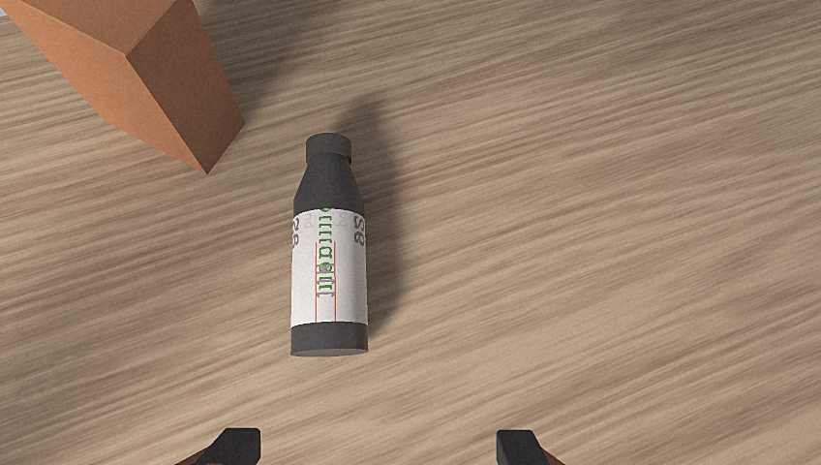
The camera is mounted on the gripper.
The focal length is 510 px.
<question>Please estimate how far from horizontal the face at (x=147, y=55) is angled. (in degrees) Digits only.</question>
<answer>90</answer>
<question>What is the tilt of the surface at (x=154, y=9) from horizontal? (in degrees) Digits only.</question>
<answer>0</answer>
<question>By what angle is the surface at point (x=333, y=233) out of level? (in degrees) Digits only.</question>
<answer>11</answer>
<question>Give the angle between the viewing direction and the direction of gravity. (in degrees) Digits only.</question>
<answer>19</answer>
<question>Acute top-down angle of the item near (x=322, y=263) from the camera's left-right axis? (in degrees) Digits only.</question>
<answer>87</answer>
